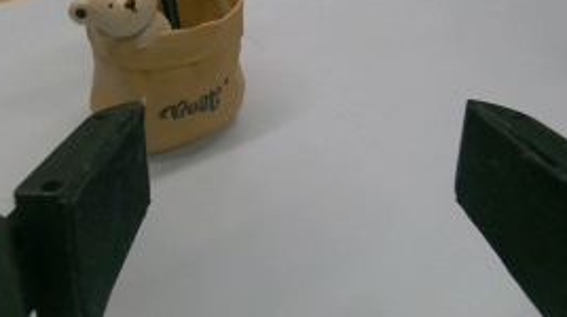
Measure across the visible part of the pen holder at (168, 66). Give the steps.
Real span ≈ 6.9 cm
Edge pixels: (95, 56), (238, 52)
Apparent span = √((238 − 95)² + (56 − 52)²) = 143 px
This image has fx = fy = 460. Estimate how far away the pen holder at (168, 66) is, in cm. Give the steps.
Depth = focal length × real span ÷ apparent span = 460 × 6.9 ÷ 143 = 22.2 cm
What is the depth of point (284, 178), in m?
0.244
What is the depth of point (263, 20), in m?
0.350
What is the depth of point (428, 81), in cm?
30.8
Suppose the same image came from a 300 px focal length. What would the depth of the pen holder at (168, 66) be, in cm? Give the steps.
Depth = focal length × real span ÷ apparent span = 300 × 6.9 ÷ 143 = 14.5 cm
